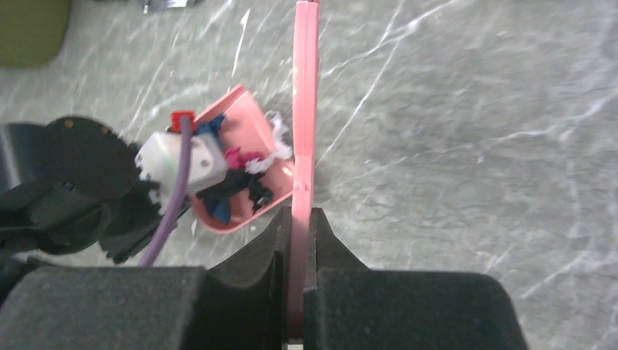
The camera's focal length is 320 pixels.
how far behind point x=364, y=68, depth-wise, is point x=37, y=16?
Approx. 7.7 cm.
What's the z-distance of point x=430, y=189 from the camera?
Approx. 37.3 cm.
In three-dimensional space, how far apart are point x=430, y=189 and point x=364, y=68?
Approx. 17.3 cm.
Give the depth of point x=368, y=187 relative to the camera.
Approx. 39.0 cm.
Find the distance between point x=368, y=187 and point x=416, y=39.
Approx. 19.6 cm.
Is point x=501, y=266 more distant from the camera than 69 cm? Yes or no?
No.
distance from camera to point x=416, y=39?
Approx. 39.4 cm.
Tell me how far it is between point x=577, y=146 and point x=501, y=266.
Approx. 15.6 cm.
